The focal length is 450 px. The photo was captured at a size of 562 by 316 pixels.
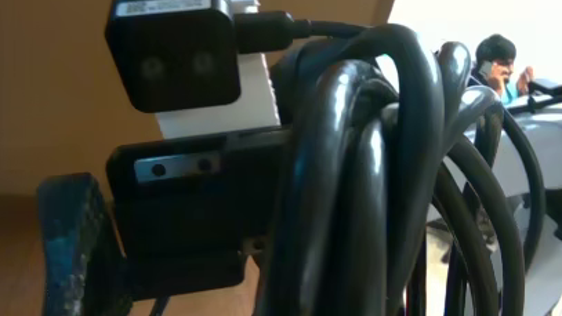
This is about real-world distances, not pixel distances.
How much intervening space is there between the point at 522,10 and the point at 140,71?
3.135m

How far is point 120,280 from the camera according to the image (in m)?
0.190

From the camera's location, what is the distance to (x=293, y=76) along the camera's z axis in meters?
0.258

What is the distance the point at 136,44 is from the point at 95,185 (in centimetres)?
5.9

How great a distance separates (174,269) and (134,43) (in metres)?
0.100

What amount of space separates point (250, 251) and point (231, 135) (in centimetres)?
5.7

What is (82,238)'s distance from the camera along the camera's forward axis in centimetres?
15.8

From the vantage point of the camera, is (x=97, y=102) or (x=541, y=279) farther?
(x=97, y=102)

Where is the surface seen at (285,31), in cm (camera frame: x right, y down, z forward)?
(0.2, -4.8, 17.2)

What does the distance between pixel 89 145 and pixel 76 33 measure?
0.196 m

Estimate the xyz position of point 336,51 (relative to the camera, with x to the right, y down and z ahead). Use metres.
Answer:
(0.032, -0.060, 0.253)

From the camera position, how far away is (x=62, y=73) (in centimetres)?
76.8

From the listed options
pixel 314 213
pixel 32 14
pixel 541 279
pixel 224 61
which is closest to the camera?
pixel 314 213

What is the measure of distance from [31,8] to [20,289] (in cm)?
41.9

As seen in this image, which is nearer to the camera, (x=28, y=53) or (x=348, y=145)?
(x=348, y=145)

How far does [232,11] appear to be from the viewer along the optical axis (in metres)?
0.163

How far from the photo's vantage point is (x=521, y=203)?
1.069 ft

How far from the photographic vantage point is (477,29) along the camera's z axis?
273.6 cm

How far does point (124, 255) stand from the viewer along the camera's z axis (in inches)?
8.11

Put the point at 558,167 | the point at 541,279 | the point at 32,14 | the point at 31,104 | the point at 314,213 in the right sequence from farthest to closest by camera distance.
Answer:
1. the point at 31,104
2. the point at 32,14
3. the point at 541,279
4. the point at 558,167
5. the point at 314,213

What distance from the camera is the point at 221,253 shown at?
0.671 feet

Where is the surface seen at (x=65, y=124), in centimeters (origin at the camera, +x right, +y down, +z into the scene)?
(-37.1, -5.7, 80.4)

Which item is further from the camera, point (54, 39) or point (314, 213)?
point (54, 39)
